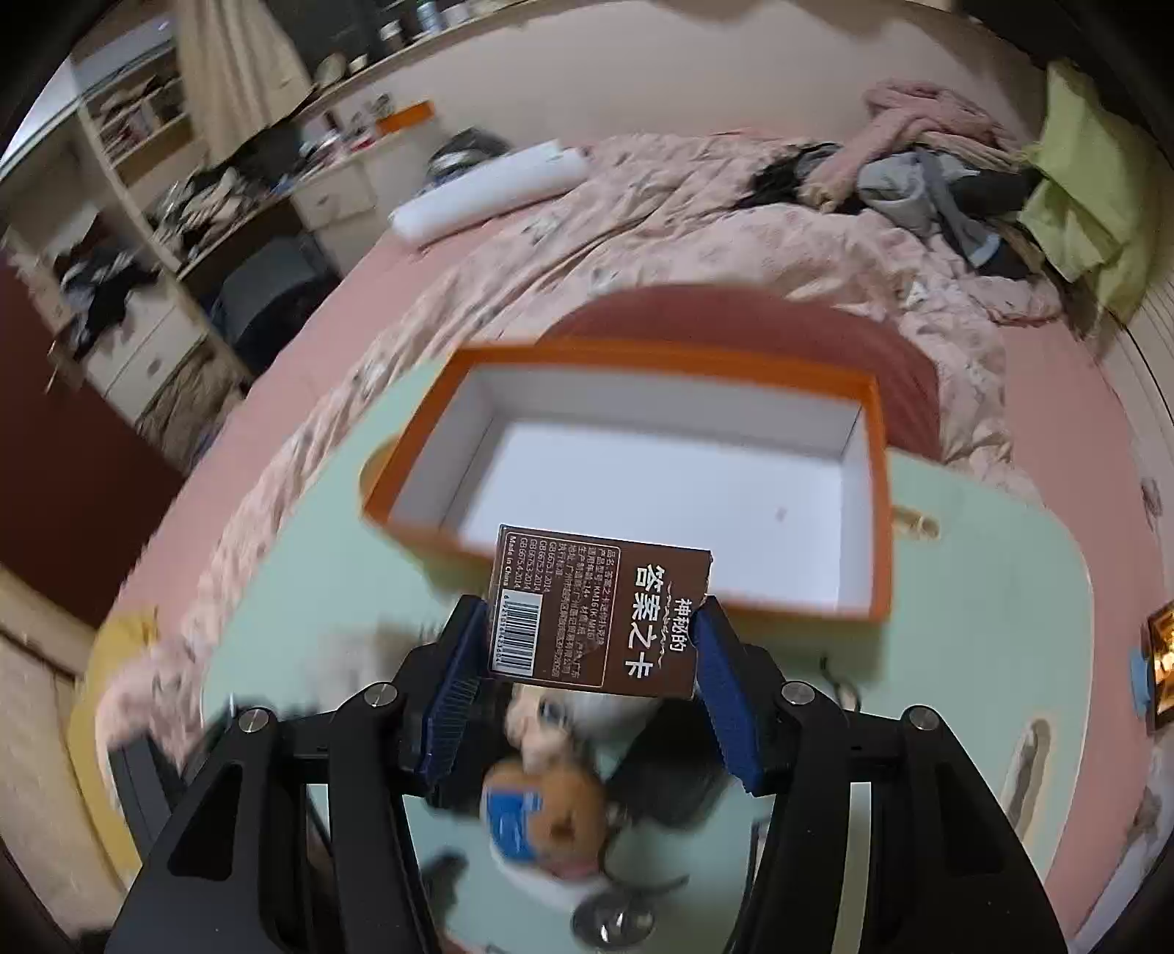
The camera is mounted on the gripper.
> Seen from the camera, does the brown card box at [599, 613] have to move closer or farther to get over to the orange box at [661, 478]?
Farther.
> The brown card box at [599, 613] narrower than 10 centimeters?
Yes.
